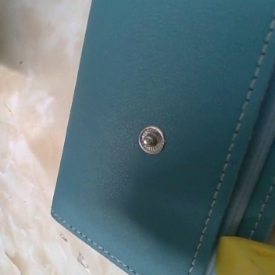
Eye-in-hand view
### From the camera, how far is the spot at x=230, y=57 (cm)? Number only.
8.1

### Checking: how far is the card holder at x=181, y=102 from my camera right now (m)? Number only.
0.090

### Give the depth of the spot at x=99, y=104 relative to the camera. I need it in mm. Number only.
108

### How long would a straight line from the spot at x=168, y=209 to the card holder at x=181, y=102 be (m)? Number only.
0.033

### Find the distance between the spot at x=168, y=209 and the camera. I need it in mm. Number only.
96

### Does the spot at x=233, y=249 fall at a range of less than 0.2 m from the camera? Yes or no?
yes

